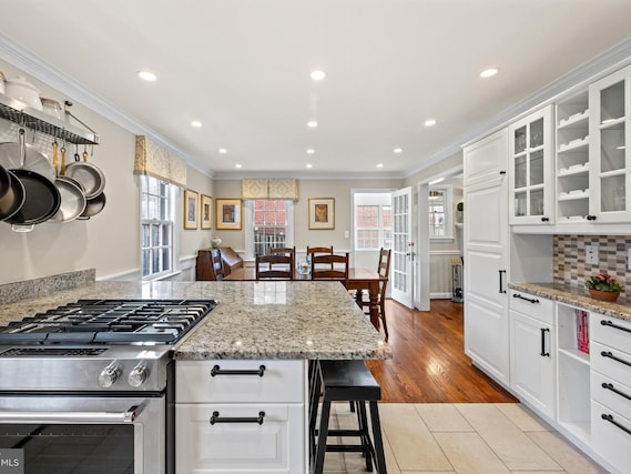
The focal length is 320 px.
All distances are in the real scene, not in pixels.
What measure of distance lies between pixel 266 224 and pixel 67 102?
13.4 ft

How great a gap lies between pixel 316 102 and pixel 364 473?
8.48 feet

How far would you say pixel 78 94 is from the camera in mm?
2269

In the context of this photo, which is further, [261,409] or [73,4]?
[73,4]

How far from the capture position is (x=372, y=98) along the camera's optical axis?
2610 mm

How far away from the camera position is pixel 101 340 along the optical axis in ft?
3.41

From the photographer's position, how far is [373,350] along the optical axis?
1039mm

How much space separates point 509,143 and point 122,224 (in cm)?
332

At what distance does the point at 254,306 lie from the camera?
5.34 feet

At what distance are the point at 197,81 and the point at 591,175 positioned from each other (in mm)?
2560

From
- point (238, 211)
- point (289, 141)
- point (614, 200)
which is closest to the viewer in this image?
point (614, 200)

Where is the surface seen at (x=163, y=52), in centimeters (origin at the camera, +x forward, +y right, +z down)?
(188, -92, -111)

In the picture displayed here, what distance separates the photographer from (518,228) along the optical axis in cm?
241

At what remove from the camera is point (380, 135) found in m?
3.67

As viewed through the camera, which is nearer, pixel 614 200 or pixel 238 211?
pixel 614 200

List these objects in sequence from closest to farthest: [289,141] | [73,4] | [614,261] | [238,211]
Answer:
[73,4] < [614,261] < [289,141] < [238,211]

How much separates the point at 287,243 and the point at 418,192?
2.46 meters

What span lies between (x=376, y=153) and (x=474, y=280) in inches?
89.9

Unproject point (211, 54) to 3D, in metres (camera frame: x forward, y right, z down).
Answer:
(1.92, -0.64, -1.11)

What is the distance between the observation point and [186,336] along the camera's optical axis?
1.13m

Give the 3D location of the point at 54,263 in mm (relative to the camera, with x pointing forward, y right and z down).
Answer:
(2052, -1749, 179)

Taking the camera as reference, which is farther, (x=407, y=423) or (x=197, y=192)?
(x=197, y=192)

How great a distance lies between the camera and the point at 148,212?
359cm
